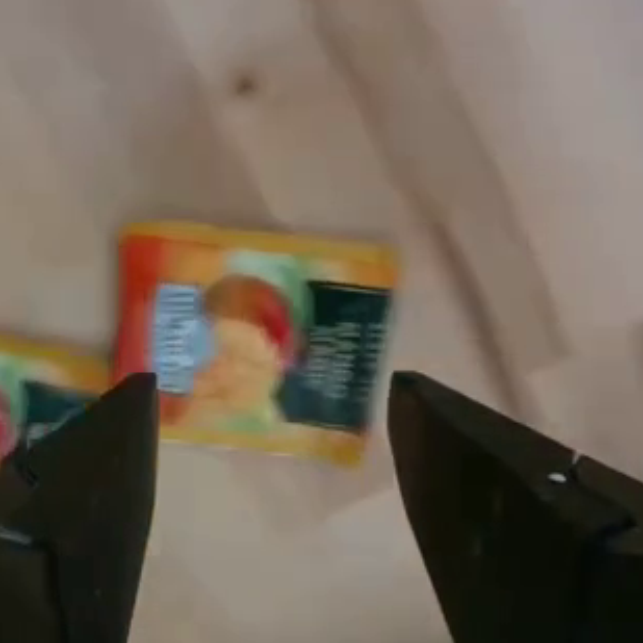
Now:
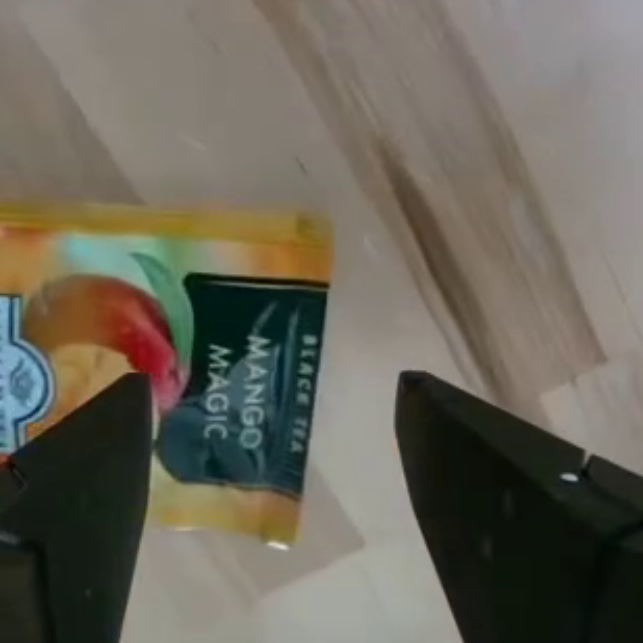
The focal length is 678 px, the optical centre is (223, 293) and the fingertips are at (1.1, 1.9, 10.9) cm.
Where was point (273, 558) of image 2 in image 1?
[341, 482]
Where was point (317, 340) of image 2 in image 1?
[382, 326]
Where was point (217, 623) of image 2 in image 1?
[297, 531]
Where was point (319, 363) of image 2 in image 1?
[381, 342]
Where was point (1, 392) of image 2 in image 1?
[179, 348]
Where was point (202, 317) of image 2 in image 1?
[312, 307]
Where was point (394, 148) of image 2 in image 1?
[440, 208]
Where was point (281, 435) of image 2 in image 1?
[356, 389]
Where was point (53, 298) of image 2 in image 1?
[221, 290]
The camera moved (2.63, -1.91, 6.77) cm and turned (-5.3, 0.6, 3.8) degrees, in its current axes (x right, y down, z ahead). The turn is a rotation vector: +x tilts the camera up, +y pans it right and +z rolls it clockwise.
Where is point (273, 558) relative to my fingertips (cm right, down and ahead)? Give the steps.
Match in image 1: (341, 482)
Lens distortion: small
Without the rotation = (341, 482) rotated by (5.3, -0.6, -3.8) degrees = (341, 408)
Parallax in y = 408 - 558 = -150 px
Pixels from centre = 408 - 293 = 115 px
Depth = (focal length · move down - pixels from centre · move ahead) / parallax = (678 · (-1.91) - 115 · 6.77) / (-150) = (-1294.98 - 778.55) / (-150) = -2073.53 / (-150) = 13.8 cm
Right of the camera = (x - centre x) · depth / focal length = (273 - 223) · 13.8 / 678 = 1.0 cm
Down from the camera = (y - centre y) · depth / focal length = (558 - 293) · 13.8 / 678 = 5.4 cm
From the fingertips = (right, down, depth) - fingertips = (1.0, 5.4, 13.8) - (1.1, 1.9, 10.9) = (-0.1, 3.5, 2.9) cm
Between the fingers? no
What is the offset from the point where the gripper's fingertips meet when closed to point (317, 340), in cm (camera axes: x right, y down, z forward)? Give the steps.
Match in image 1: (382, 326)
Lens distortion: small
Without the rotation = (382, 326) rotated by (5.3, -0.6, -3.8) degrees = (374, 253)
Parallax in y = 253 - 340 = -87 px
Pixels from centre = 253 - 293 = -40 px
Depth = (focal length · move down - pixels from centre · move ahead) / parallax = (678 · (-1.91) - (-40) · 6.77) / (-87) = (-1294.98 - (-270.8)) / (-87) = -1024.18 / (-87) = 11.8 cm
Right of the camera = (x - centre x) · depth / focal length = (317 - 223) · 11.8 / 678 = 1.6 cm
Down from the camera = (y - centre y) · depth / focal length = (340 - 293) · 11.8 / 678 = 0.8 cm
From the fingertips = (right, down, depth) - fingertips = (1.6, 0.8, 11.8) - (1.1, 1.9, 10.9) = (0.5, -1.1, 0.9) cm
Between the fingers? maybe
